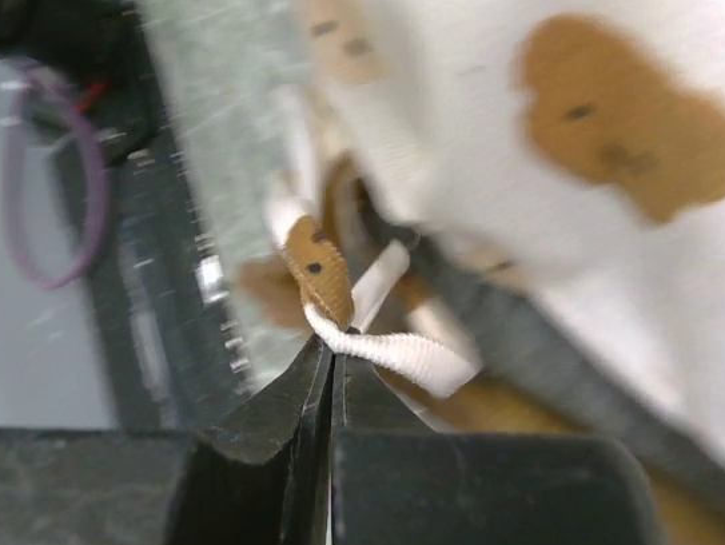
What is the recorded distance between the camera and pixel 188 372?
0.33 m

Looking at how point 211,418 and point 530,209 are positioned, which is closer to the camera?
point 530,209

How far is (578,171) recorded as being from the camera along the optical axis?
3.57 inches

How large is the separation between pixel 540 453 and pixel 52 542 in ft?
0.10

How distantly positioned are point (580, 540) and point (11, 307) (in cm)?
49.8

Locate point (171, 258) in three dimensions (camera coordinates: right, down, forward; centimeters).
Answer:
(-12.8, -0.9, 35.1)

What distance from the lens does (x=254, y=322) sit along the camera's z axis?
1.039 feet

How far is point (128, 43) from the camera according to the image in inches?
15.34

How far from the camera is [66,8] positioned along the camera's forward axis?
0.35 m

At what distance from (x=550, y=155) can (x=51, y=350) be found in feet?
1.36

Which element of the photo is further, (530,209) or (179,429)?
(179,429)

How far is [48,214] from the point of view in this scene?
413mm

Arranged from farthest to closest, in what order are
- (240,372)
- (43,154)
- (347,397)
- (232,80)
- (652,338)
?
(43,154), (232,80), (240,372), (652,338), (347,397)

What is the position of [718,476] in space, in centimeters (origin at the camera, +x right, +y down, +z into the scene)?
(9.5, 5.4, 13.9)

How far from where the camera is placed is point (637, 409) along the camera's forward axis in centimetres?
14.9

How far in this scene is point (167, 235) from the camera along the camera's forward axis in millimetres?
355

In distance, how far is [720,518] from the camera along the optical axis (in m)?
0.14

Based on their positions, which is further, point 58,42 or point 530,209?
point 58,42

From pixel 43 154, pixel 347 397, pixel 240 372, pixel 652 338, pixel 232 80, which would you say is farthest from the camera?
pixel 43 154

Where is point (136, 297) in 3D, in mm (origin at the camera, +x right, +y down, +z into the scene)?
(-156, 17, 361)

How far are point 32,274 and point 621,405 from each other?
431mm

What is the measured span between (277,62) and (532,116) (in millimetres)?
274

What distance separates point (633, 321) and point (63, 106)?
1.459 feet
